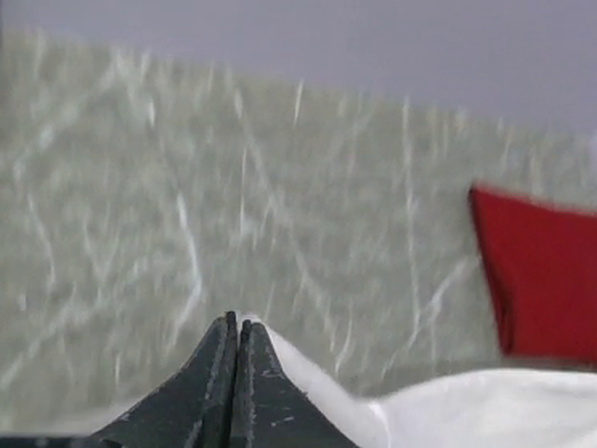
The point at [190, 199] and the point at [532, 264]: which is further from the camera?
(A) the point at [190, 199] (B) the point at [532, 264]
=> B
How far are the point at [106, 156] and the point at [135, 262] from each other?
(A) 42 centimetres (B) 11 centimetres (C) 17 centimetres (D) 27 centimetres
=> B
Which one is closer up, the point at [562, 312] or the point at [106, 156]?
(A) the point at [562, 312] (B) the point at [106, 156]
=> B
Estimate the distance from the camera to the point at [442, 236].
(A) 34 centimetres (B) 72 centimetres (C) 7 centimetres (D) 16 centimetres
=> B
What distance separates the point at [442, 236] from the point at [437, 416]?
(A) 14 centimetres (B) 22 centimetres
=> B
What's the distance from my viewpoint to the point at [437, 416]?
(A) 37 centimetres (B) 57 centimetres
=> B
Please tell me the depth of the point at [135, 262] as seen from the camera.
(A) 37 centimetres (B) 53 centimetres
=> B
